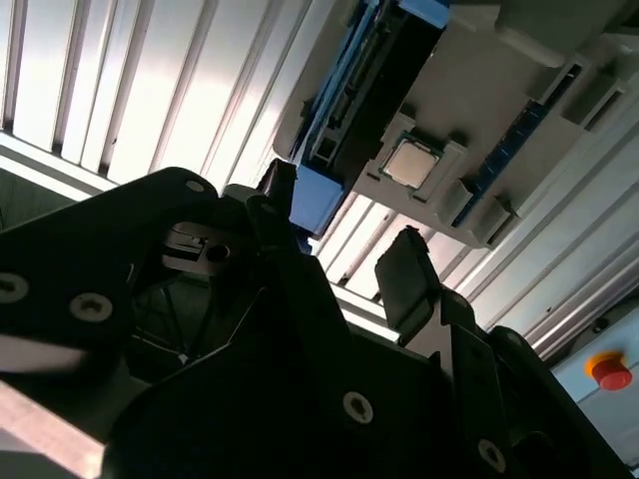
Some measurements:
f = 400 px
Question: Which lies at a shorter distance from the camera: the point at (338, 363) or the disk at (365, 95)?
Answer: point at (338, 363)

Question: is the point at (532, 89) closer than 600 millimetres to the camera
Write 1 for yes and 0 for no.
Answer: 1

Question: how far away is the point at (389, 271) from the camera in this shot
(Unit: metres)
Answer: 0.144

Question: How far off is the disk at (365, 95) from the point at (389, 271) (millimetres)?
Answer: 67

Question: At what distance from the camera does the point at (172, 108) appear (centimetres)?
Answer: 31.2

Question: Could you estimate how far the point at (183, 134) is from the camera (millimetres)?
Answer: 323

